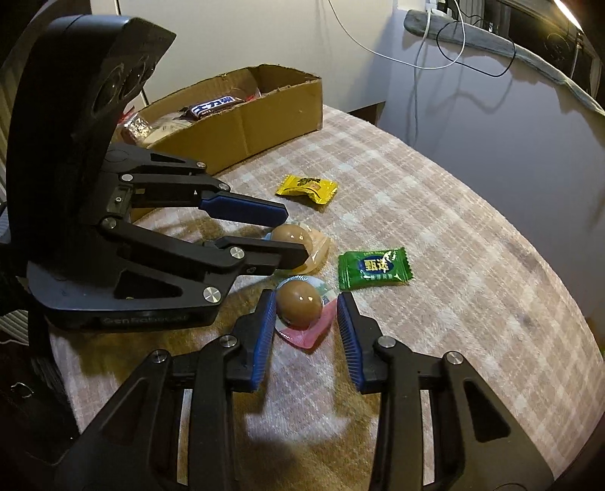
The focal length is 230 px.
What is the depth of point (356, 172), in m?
0.200
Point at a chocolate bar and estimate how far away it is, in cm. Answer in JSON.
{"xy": [215, 105], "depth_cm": 18.6}
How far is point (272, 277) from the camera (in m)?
0.146
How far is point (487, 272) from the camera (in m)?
0.133
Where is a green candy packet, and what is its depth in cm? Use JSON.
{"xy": [373, 268], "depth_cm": 13.9}
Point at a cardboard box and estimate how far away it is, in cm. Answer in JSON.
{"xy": [242, 125], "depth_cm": 19.0}
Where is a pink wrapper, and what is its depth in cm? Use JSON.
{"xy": [298, 304], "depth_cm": 11.8}
